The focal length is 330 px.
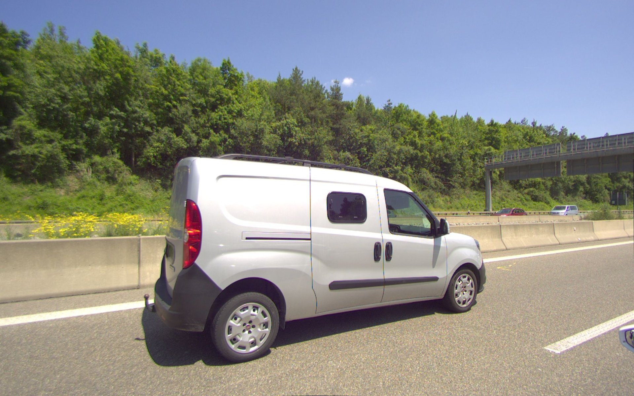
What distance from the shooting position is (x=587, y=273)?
7021mm

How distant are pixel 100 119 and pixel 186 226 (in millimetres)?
35495

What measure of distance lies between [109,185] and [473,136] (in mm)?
57880

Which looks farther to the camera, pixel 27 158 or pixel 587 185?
pixel 587 185

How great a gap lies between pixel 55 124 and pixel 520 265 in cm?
3583

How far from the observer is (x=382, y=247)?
3.78 m

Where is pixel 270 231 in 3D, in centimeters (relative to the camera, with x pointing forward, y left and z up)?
(309, 46, -28)

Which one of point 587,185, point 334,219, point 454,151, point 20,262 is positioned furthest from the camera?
point 587,185

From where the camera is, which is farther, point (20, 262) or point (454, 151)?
point (454, 151)

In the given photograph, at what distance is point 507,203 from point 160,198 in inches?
2523

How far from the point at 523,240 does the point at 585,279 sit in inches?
210

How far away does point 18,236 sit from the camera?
537 cm

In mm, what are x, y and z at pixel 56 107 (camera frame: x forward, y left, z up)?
(27812, 22464, 7661)

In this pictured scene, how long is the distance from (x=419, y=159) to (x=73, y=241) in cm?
4900

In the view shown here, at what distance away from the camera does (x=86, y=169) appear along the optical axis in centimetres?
3038

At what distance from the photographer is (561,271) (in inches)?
286

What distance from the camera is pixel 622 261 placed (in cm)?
861

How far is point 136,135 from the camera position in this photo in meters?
34.8

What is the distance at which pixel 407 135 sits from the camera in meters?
51.0

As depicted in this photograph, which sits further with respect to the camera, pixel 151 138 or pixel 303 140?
pixel 303 140

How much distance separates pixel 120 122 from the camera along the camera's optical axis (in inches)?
1244

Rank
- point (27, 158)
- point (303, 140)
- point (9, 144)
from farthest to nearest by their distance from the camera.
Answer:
point (303, 140) > point (9, 144) > point (27, 158)

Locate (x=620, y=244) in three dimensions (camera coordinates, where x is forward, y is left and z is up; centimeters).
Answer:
(1205, -1117, -158)
